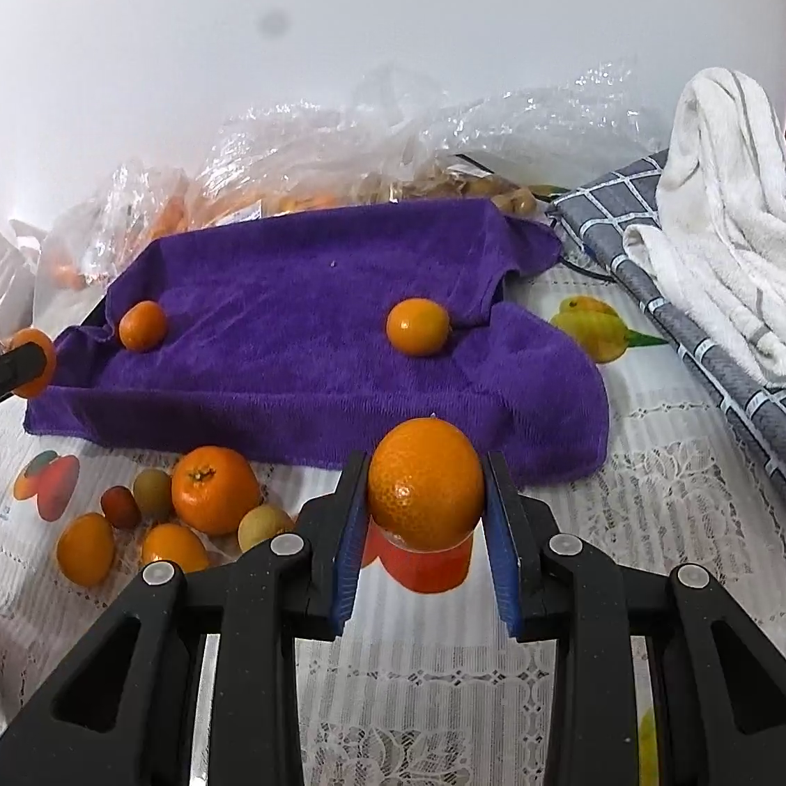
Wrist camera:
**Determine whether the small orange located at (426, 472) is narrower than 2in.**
Yes

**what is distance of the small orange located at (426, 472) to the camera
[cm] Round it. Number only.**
10

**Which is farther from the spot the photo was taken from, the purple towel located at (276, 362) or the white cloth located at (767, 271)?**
purple towel

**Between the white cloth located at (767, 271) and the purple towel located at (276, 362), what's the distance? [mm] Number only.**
293

